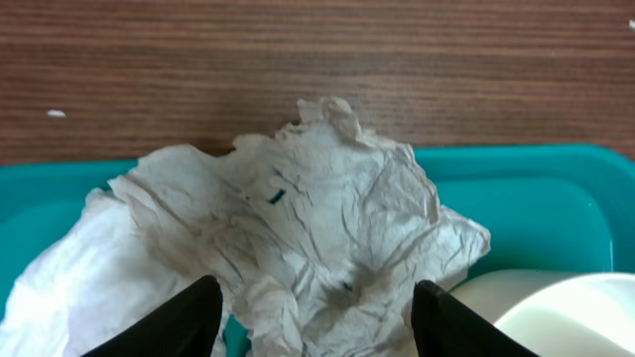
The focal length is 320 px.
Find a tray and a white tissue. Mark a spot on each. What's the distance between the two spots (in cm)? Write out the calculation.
Tray: pixel (548, 193), depth: about 14.8 cm
White tissue: pixel (305, 217), depth: about 12.5 cm
Gap in the image plane: about 11.2 cm
Depth gap = 14.8 - 12.5 = 2.3 cm
Straight-line distance = sqrt(gap in the image plane^2 + depth gap^2) = sqrt(11.2^2 + 2.3^2) = 11.4 cm
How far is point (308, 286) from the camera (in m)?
0.125
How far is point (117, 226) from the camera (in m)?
0.114
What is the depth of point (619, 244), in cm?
14.7
